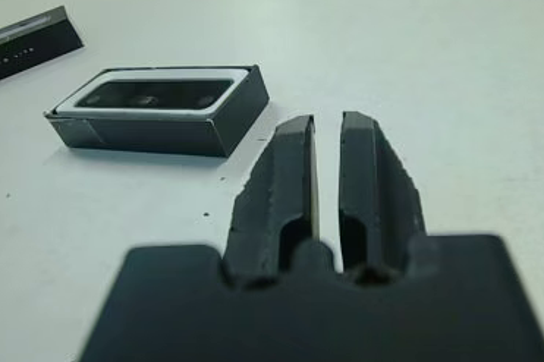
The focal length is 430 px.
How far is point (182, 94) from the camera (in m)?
0.215
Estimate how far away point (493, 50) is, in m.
0.227
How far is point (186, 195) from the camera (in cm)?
18.7
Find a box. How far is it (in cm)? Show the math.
Pixel: (129, 107)
Edge pixels: (46, 113), (261, 110)
Apparent span = sqrt((261 - 46)^2 + (113 - 110)^2) = 215 px
Real span: about 11.4 cm
Distance from the camera = focal length * real span / apparent span = 430 * 11.4 / 215 = 22.8 cm
